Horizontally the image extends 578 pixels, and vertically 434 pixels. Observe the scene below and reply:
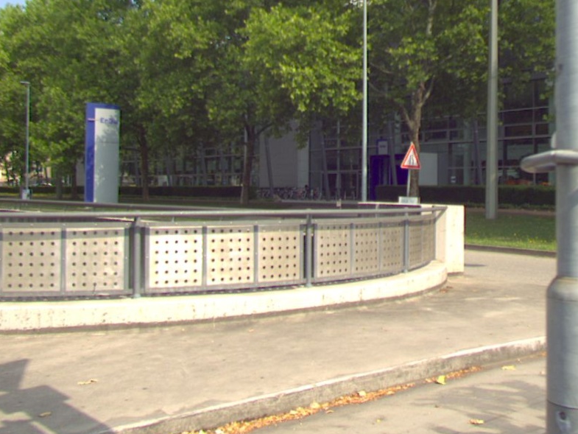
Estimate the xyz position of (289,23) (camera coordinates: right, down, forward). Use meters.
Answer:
(0.02, -7.47, 28.82)

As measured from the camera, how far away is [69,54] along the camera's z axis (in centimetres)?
5794

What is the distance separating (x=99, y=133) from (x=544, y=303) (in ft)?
134

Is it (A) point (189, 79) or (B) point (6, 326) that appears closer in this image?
(B) point (6, 326)

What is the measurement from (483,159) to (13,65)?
123ft

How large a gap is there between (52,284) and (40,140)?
180ft

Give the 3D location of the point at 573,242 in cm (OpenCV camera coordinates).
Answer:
(815, 70, 2064)

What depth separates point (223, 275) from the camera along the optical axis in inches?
222

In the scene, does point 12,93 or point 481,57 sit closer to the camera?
point 481,57

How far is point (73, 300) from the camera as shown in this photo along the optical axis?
5532mm

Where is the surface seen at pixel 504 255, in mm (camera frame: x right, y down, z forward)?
(2261, 386, 7627)

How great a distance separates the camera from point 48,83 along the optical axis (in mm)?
59175

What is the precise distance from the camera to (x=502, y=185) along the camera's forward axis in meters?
45.3

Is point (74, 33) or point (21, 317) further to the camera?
point (74, 33)

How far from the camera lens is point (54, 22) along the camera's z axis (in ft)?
168

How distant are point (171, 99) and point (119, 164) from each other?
6.64 metres

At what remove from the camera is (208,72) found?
3640 centimetres

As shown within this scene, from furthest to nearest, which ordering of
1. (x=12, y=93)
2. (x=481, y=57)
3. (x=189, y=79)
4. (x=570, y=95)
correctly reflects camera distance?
1. (x=12, y=93)
2. (x=570, y=95)
3. (x=189, y=79)
4. (x=481, y=57)

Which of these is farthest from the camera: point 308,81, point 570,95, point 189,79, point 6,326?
point 570,95

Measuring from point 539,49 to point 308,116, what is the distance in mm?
11732

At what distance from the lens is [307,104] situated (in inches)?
1118

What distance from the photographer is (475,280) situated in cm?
706

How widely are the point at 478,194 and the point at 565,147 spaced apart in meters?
20.4
